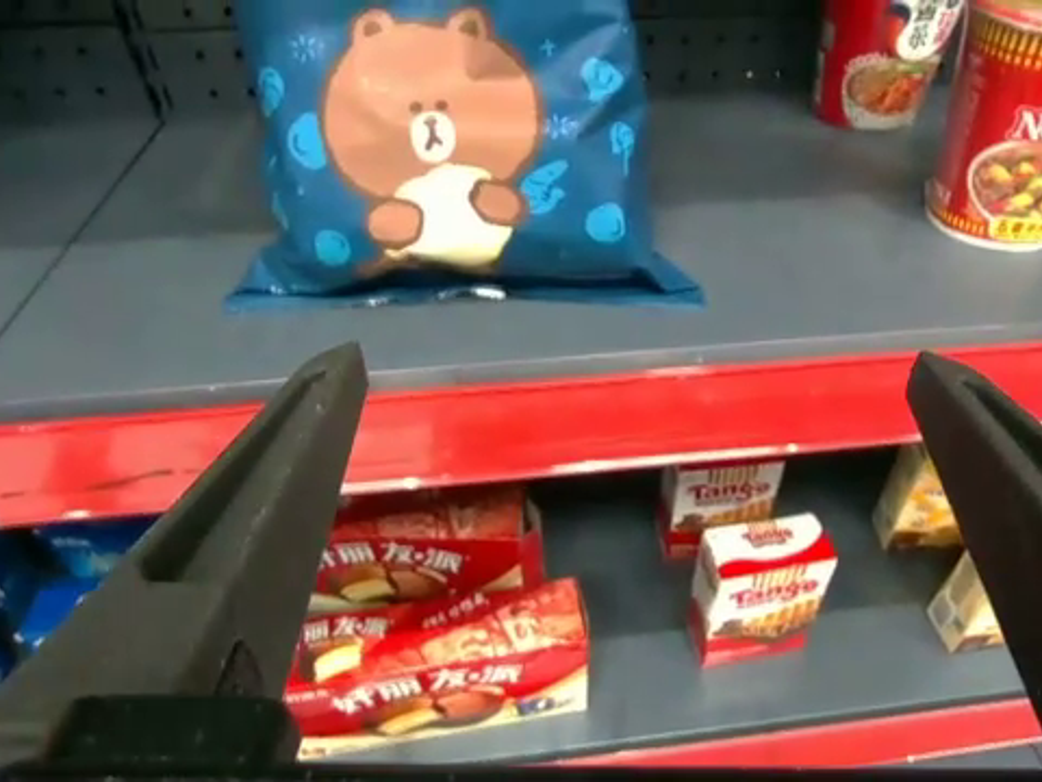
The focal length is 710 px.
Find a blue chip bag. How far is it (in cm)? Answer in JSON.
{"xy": [456, 107], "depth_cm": 27.9}
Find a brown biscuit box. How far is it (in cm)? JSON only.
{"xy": [424, 670], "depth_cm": 51.7}
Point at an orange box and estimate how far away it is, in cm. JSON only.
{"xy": [765, 563], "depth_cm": 56.0}
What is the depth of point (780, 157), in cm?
43.9
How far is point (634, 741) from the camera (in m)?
0.590
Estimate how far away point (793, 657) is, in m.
0.640
